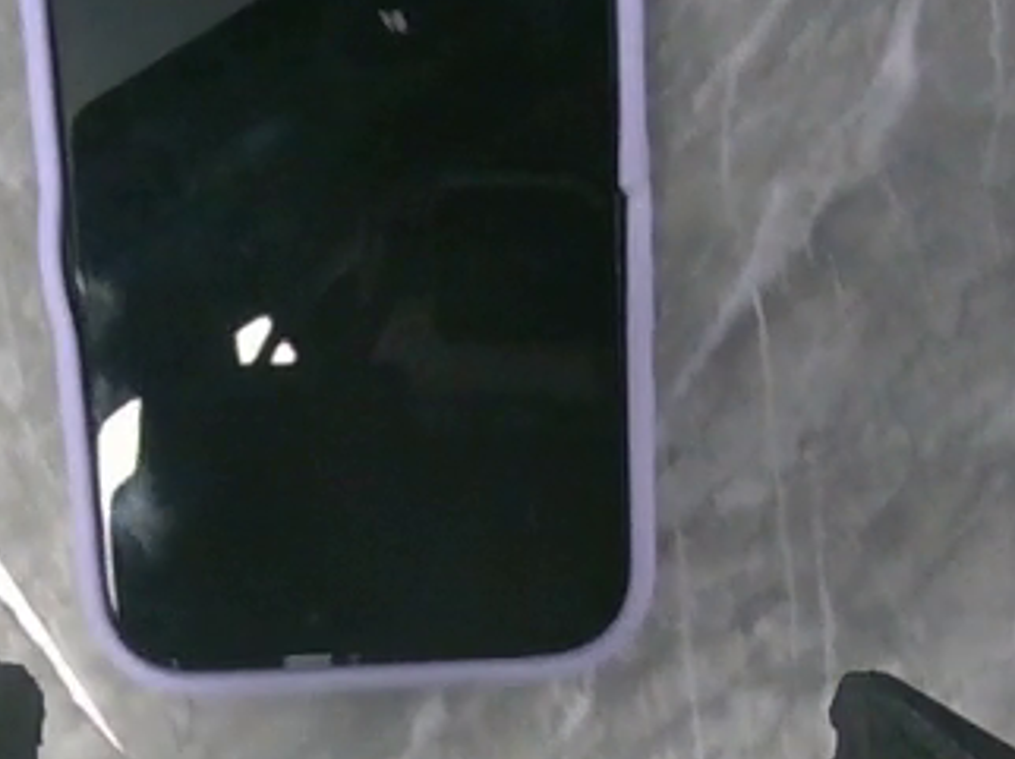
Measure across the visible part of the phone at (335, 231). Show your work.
True size ~ 7.9 cm
Endpoints: (42, 237), (647, 225)
Size in the image = sqrt((647 - 42)**2 + (237 - 225)**2) = 605 px
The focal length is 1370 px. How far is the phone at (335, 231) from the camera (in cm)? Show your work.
Distance from the camera = focal length * true size / size in the image = 1370 * 7.9 / 605 = 17.9 cm
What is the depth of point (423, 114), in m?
0.174
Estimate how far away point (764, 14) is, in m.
0.175
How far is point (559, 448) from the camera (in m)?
0.181
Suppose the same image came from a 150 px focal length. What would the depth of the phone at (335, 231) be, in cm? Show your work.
Distance from the camera = focal length * true size / size in the image = 150 * 7.9 / 605 = 2.0 cm
